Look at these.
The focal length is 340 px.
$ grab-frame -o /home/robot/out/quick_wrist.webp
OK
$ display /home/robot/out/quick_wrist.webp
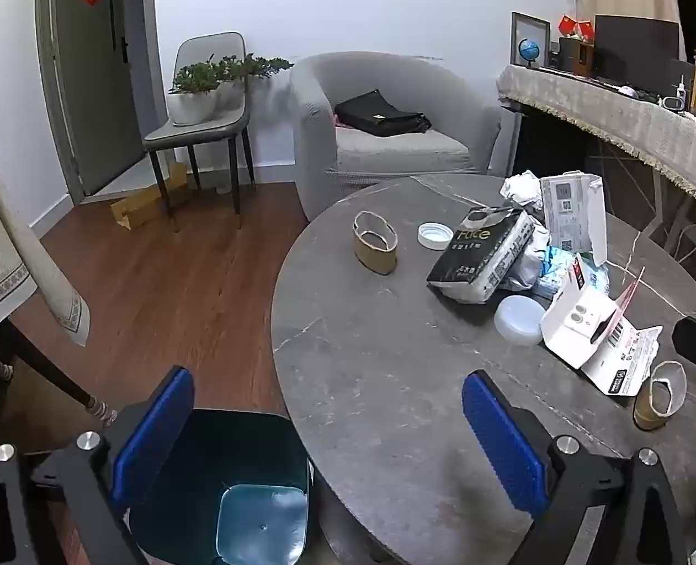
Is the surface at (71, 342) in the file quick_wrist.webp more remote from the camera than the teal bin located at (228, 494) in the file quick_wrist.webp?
yes
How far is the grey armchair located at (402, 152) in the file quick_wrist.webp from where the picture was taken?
about 102.6 cm
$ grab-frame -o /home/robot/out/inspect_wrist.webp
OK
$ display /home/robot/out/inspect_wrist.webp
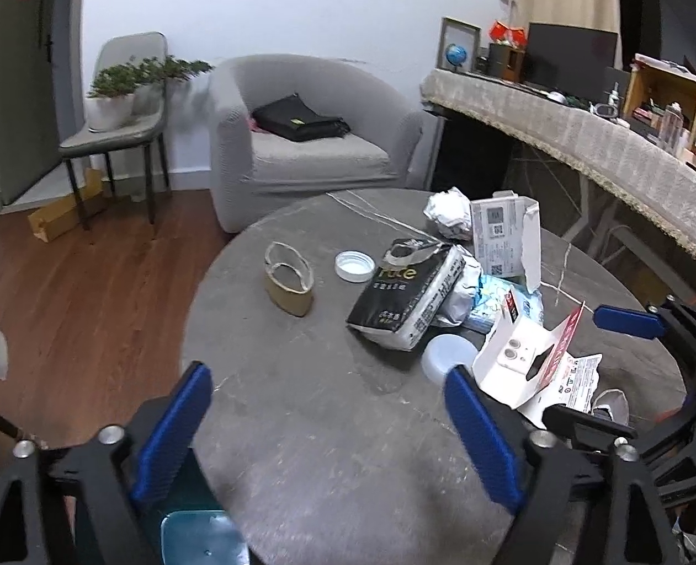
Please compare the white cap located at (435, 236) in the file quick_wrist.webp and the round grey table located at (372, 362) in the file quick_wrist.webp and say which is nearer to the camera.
the round grey table
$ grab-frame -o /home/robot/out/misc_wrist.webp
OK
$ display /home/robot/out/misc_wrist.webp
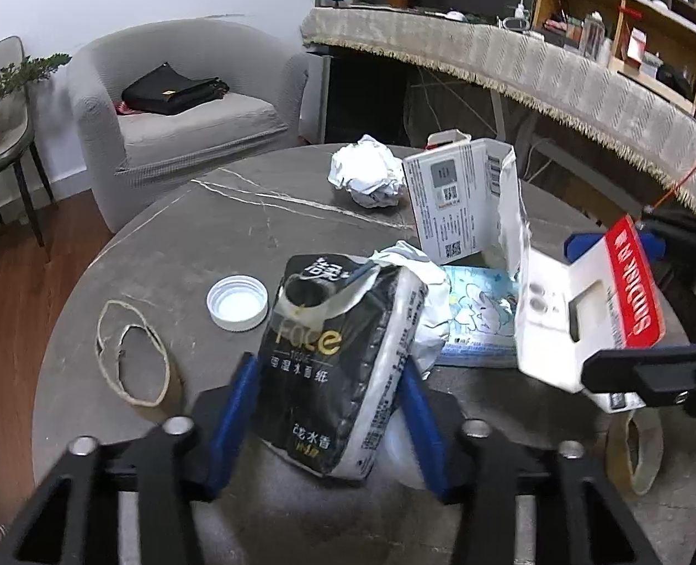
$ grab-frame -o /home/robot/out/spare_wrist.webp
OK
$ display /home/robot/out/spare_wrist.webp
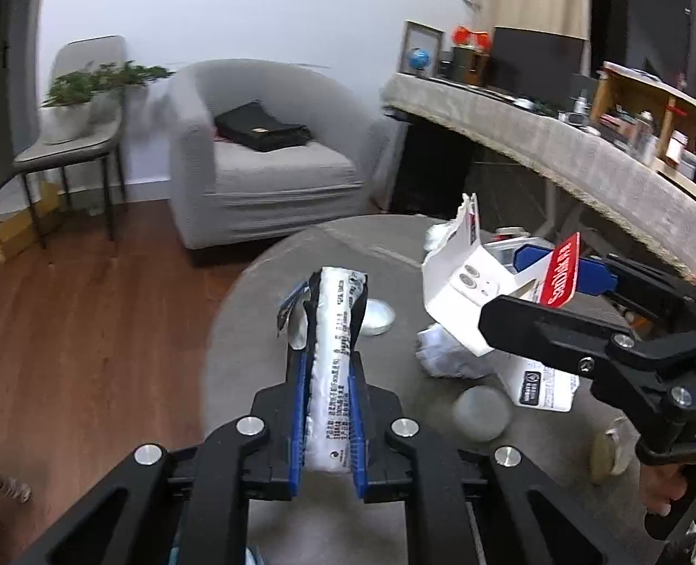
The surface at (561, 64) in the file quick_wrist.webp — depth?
about 120.1 cm
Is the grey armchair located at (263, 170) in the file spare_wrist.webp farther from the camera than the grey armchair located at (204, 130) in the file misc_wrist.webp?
yes
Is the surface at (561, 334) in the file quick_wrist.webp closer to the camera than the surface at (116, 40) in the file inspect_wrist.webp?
yes
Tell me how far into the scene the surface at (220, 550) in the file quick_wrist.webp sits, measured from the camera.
about 44.1 cm
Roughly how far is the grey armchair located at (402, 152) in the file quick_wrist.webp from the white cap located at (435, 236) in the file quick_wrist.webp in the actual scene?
about 83.4 cm
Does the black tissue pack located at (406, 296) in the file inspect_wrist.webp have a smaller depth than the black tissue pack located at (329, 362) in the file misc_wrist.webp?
no
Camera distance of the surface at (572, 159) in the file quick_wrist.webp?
about 135.2 cm
